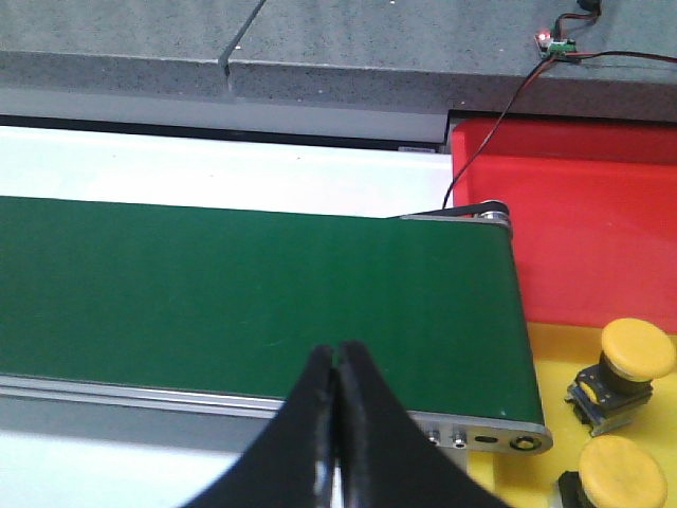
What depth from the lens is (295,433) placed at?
7.9 cm

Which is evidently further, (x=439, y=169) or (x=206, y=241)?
(x=439, y=169)

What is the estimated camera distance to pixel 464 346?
0.300 metres

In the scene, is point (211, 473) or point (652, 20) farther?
point (652, 20)

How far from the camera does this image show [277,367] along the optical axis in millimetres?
293

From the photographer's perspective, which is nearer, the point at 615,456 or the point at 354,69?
the point at 615,456

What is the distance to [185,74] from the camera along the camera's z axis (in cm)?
51.9

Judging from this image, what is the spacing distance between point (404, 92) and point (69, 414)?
1.267 feet

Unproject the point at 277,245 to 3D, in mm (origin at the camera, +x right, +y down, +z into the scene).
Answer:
(-40, 2, 360)

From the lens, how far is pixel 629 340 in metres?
0.292

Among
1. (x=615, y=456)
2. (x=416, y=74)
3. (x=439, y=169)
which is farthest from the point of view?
(x=439, y=169)

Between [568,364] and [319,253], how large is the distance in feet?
0.625

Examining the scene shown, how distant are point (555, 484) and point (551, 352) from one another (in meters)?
0.099

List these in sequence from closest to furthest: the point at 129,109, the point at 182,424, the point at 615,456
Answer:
1. the point at 615,456
2. the point at 182,424
3. the point at 129,109

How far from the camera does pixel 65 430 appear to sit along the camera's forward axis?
1.130ft

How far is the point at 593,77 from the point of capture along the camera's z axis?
468 millimetres

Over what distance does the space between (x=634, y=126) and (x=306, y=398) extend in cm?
52.4

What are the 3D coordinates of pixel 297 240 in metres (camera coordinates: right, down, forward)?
(-0.026, -0.001, 0.362)

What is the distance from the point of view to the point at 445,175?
0.529m

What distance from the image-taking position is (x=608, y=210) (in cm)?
48.1

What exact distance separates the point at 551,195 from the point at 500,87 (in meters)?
0.112

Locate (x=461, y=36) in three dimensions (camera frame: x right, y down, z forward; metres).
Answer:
(0.129, -0.210, 0.536)

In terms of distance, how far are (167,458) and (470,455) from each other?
18.4 cm
